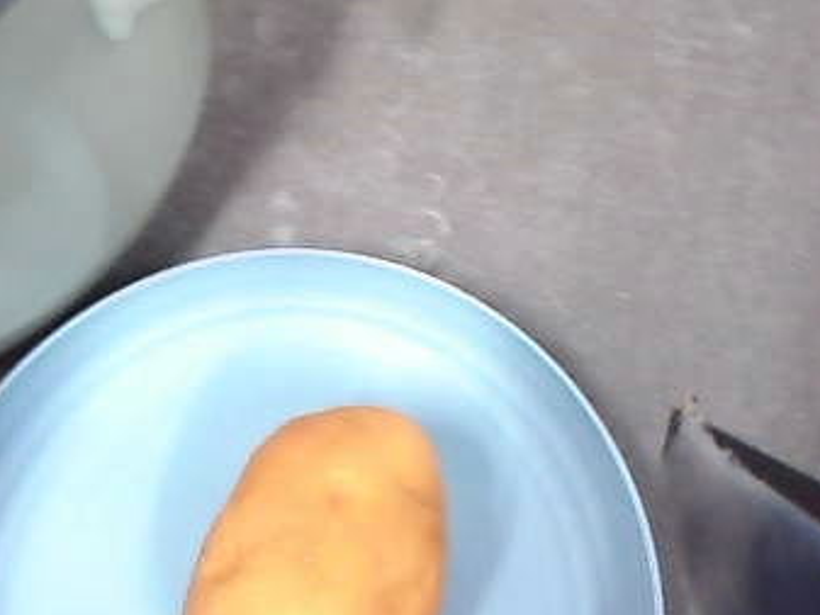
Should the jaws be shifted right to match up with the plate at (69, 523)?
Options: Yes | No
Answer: No
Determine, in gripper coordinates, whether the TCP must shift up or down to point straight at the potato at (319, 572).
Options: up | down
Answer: down
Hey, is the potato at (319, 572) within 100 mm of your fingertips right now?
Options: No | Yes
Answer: No
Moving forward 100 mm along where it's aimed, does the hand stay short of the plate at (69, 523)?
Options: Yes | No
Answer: Yes
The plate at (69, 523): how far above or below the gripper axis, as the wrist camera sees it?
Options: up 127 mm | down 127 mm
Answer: down 127 mm
